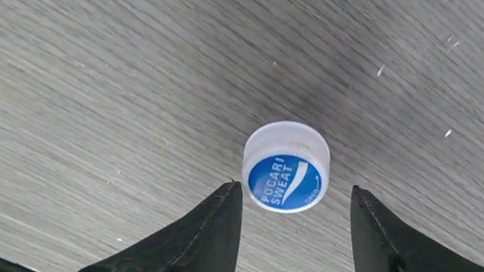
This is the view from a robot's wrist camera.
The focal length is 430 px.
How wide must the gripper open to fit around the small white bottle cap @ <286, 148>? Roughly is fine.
1 inch
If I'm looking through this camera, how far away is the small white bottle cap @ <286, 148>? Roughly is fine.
5 inches
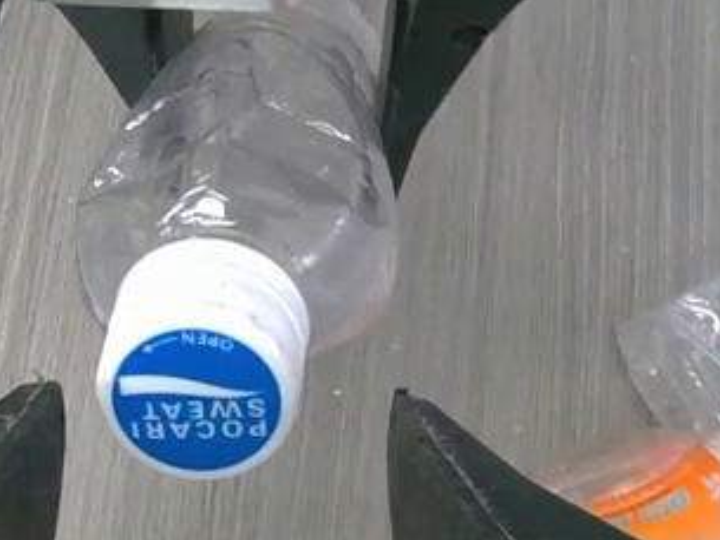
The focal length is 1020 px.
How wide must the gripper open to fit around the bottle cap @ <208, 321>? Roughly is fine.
1 inch
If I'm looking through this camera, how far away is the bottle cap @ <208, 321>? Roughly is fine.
6 inches
